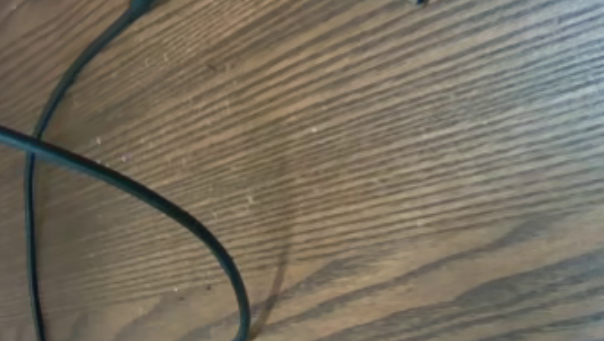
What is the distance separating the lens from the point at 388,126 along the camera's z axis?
18.8 centimetres

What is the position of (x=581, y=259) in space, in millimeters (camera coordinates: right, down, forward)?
(78, 25, 155)

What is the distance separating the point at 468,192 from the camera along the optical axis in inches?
6.82

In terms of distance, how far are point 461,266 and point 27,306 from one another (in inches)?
11.38

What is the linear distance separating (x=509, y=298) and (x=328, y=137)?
0.081 meters

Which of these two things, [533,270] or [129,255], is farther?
[129,255]

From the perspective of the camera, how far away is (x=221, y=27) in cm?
22.8

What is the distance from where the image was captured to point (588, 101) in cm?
14.9

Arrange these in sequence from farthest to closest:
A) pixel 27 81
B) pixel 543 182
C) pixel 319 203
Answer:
pixel 27 81 > pixel 319 203 > pixel 543 182

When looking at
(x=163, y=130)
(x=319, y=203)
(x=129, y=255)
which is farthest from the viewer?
(x=129, y=255)

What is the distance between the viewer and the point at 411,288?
19.1cm

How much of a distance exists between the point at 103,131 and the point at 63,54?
0.044m

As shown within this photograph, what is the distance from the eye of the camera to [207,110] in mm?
239

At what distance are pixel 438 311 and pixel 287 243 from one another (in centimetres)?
6.5

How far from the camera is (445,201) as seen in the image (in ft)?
0.586

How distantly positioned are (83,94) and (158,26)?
65mm

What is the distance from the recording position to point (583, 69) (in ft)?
0.488

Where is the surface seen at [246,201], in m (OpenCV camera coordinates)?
(-0.021, 0.013, 0.233)

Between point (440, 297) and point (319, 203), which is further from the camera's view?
point (319, 203)

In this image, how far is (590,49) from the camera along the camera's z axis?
0.482ft

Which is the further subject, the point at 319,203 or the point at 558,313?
the point at 319,203

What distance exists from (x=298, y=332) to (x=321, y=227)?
1.83 inches

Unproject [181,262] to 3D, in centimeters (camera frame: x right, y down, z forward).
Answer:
(-5.3, 4.2, 26.4)
